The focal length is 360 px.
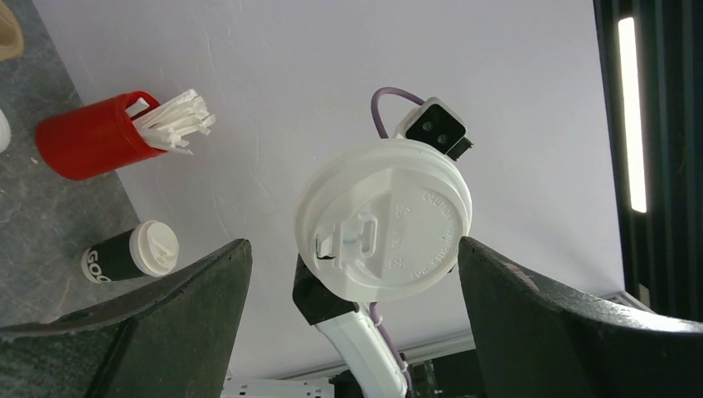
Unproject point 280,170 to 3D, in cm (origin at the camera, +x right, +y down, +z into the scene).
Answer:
(-15.4, -6.0, 72.1)

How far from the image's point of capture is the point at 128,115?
534mm

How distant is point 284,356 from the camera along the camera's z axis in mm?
845

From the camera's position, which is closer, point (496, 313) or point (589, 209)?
point (496, 313)

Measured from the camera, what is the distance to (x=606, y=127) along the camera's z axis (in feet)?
2.390

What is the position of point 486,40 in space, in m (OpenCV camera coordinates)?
(0.243, -0.301, 0.671)

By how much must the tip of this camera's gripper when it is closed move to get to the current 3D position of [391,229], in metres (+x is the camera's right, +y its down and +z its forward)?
(0.018, -0.005, 0.019)

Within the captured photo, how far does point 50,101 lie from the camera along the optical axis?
0.571 metres

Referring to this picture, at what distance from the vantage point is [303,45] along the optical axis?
65.8cm

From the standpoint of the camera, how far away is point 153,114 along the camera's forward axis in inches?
21.97

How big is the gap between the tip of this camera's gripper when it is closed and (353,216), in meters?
0.016

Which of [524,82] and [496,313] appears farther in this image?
[524,82]

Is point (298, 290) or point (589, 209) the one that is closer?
point (298, 290)

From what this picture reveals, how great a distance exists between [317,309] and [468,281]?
270 mm

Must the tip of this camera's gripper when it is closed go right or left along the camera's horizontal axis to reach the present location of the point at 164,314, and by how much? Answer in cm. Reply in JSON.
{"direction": "left", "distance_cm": 4.2}

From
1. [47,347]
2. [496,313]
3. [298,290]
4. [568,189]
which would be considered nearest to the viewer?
[47,347]

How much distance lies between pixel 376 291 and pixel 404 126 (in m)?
0.183

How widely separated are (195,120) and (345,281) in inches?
20.69

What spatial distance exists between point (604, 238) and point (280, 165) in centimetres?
73.4

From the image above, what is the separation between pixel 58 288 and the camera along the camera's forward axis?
0.501 meters

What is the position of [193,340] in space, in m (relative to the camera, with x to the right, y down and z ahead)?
(-0.044, 0.038, 0.095)

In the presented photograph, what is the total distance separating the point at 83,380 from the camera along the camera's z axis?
0.058 m

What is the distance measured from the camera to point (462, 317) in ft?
2.756

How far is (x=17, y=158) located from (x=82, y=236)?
139 millimetres

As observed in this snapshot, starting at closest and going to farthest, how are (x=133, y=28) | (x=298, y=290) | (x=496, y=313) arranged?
(x=496, y=313)
(x=298, y=290)
(x=133, y=28)

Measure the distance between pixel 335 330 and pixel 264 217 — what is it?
39.4cm

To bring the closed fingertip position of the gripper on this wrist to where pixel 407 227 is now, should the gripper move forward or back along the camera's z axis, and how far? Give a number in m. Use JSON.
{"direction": "forward", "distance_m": 0.020}
